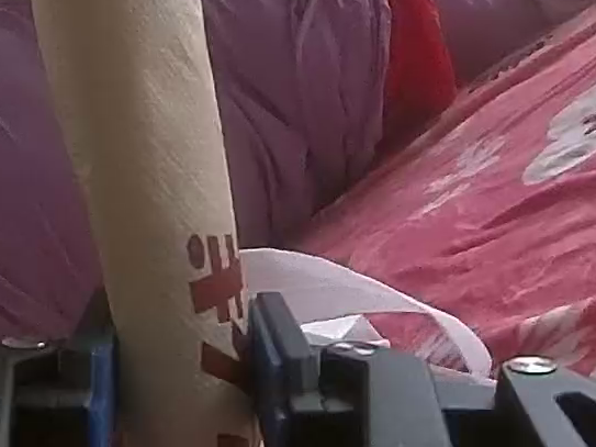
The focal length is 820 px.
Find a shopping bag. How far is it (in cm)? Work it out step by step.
Position in the image: (146, 116)
Edge pixels: (84, 198), (227, 170)
Apparent size = √((227 - 84)² + (198 - 170)²) = 146 px
Actual size ≈ 2.1 cm
Depth = focal length · actual size / apparent size = 820 · 2.1 / 146 = 11.8 cm
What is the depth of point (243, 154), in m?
0.844
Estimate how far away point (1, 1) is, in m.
0.914
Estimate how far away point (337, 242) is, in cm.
74.3
